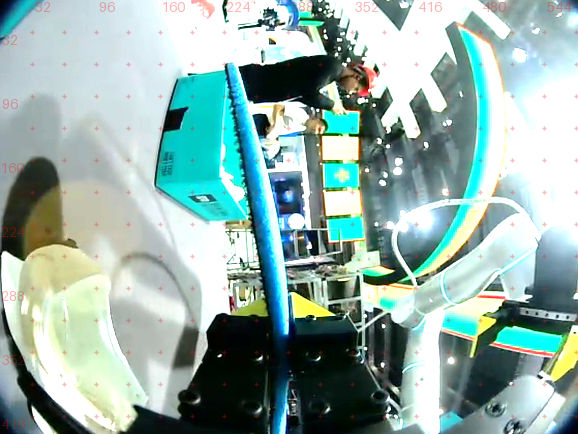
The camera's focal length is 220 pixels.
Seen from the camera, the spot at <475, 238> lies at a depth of 11.0 ft.
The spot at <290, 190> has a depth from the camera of 20.8 ft.
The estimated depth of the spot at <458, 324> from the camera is 9.1 ft.
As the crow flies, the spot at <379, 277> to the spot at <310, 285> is 12.6 ft.
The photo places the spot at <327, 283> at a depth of 8.5 ft.
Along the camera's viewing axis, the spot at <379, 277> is 18.2 ft out.
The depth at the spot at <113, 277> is 0.7 ft.
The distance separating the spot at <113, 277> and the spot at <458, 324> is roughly 15.3 ft.
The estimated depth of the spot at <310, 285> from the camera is 8.3 ft.
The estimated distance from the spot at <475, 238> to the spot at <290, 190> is 16.6 ft.
